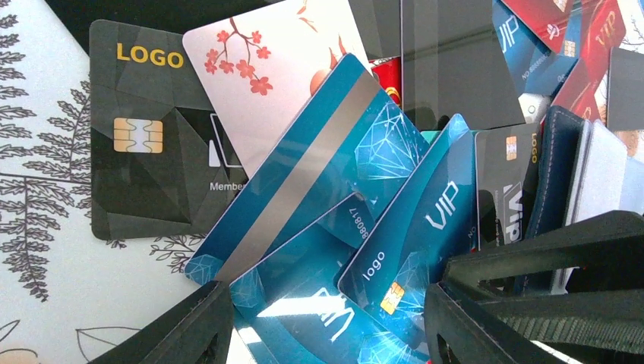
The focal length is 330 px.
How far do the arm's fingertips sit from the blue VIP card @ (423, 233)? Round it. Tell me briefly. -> Roughly 5cm.
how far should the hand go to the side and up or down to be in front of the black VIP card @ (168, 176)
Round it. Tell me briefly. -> Roughly 4cm left and 4cm up.
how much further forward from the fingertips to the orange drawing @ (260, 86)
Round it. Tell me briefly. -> 3cm from the fingertips.
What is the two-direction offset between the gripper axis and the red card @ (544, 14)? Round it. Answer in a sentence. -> Move 11cm right and 8cm up.
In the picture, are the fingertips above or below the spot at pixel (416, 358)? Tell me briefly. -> In the picture, the fingertips are above the spot at pixel (416, 358).
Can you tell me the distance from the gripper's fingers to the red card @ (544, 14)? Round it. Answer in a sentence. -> I estimate 18cm.
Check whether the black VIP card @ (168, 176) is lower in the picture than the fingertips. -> No.
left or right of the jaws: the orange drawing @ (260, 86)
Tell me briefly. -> From what I can see, left.
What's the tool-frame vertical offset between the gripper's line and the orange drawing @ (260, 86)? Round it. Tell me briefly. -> 6cm up in the wrist view.
